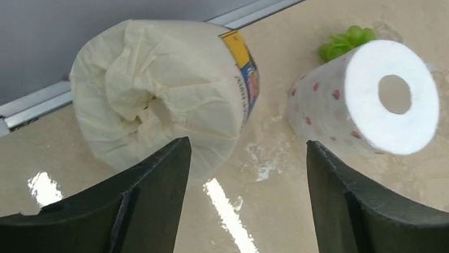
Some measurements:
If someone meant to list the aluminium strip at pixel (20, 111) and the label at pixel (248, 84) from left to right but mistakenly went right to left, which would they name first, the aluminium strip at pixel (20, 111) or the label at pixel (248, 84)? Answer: the label
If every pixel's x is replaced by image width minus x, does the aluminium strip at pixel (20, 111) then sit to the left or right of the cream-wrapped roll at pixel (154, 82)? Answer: right
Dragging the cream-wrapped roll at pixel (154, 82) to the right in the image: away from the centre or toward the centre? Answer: toward the centre
